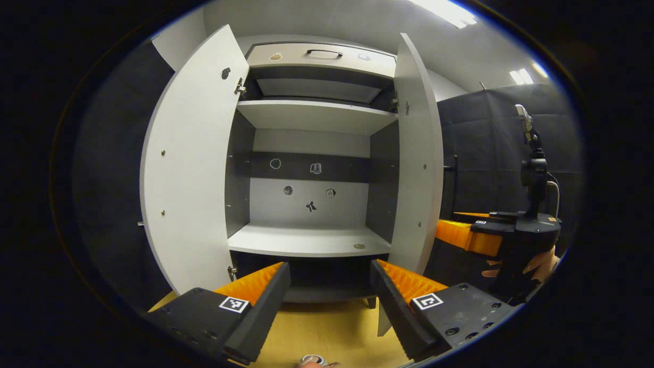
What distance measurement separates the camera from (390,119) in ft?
1.586

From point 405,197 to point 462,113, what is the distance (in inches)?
40.34

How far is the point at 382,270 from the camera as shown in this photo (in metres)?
0.121

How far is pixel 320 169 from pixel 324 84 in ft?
1.266

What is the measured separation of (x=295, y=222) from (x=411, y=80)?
707 mm

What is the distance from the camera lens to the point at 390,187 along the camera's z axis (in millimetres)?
513

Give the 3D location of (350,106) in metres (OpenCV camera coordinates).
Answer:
(0.070, -0.254, 0.445)

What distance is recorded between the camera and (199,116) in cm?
23.0

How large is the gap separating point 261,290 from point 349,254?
380 mm

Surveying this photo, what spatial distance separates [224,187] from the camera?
0.411m

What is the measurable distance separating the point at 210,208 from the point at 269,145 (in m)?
0.424

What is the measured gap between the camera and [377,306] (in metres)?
0.484

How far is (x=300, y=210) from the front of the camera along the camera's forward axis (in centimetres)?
68.2

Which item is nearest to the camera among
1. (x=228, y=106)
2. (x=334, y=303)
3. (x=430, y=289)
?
(x=430, y=289)

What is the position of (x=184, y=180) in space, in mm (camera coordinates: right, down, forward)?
(-247, -7, 219)

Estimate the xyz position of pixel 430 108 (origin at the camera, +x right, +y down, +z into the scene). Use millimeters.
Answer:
(230, -188, 292)

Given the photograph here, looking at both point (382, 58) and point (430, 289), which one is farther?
point (382, 58)

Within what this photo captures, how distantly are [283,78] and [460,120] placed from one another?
1.139 m

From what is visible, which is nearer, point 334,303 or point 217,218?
point 217,218

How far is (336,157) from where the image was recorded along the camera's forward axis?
689 millimetres

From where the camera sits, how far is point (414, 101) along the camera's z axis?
0.348 m

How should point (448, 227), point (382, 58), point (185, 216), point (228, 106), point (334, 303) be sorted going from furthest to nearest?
1. point (334, 303)
2. point (382, 58)
3. point (228, 106)
4. point (448, 227)
5. point (185, 216)
